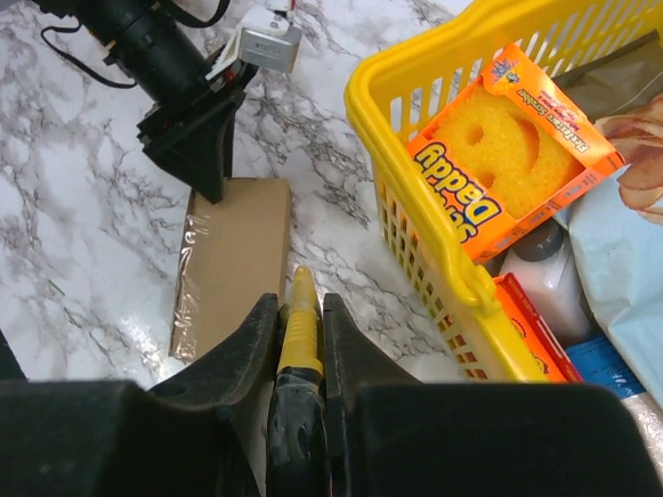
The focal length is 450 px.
Q: At what distance from the camera does the point at 614,96 appear?
A: approximately 0.350 m
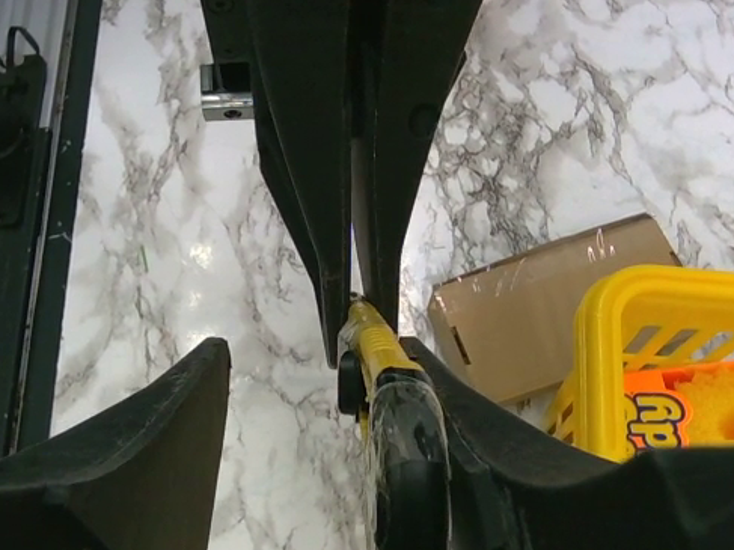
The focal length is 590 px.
Q: At what distance from the camera does the point at 326,157 appear?
A: approximately 0.146 m
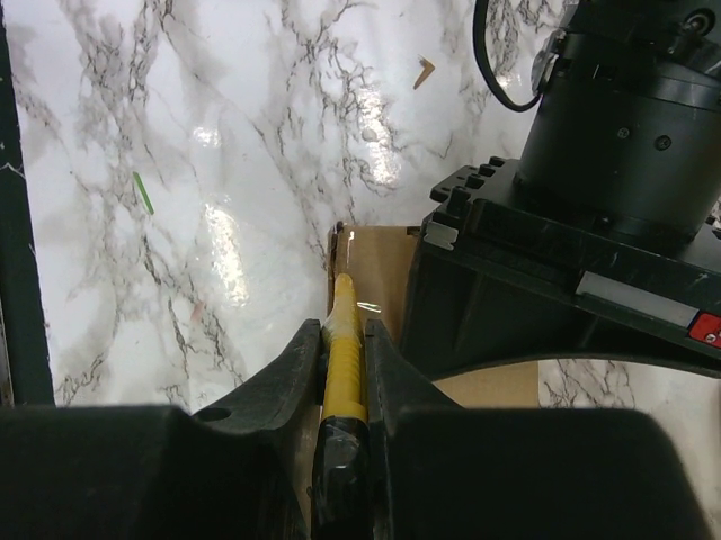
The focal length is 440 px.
Q: At what distance from the camera does the point at 657,215 appear?
A: approximately 0.118 m
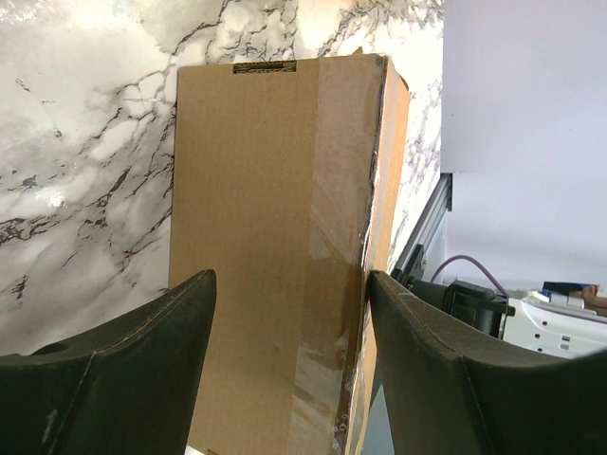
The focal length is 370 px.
Q: At what distance from the camera does the point at 103,338 appear?
A: approximately 0.081 m
